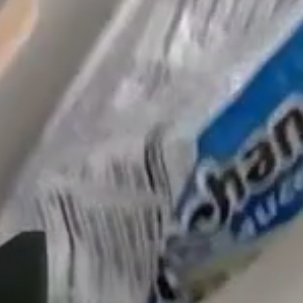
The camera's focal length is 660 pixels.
Operator: How far are the crinkly blue Maruchan noodle packet seen at column 277, row 163 and the spot at pixel column 188, row 133 from each other in millimetres? A rough figure will do. Answer in JSON.
Robot: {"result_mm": 20}
Operator: What's the z-distance of the spot at pixel column 47, row 228 from the camera in millimetres? A rough figure will do. Answer in JSON.
Robot: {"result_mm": 123}
Operator: Range to the crinkly blue Maruchan noodle packet seen at column 277, row 163 in millimetres? A rough figure will do. Answer in JSON.
Robot: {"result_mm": 124}
Operator: distance from the spot at pixel column 51, row 208 to the spot at pixel column 47, row 228 in millimetres? A rough figure will do. Answer in JSON.
Robot: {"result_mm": 4}
Operator: What is the true 3D distance from the spot at pixel column 301, row 141 to the spot at pixel column 283, row 295 in millimetres? A rough figure will do. Answer in JSON.
Robot: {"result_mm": 79}
Operator: Say the depth of the spot at pixel column 51, row 208. Measure in millimetres. A rough figure will do. Answer in JSON.
Robot: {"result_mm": 123}
Operator: Let me know the depth of the spot at pixel column 301, row 141. Measure in millimetres. A rough figure will do. Answer in JSON.
Robot: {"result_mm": 126}
Operator: What's the camera's distance to the spot at pixel column 283, row 295 in millimetres? A rough figure will do. Answer in JSON.
Robot: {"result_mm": 192}
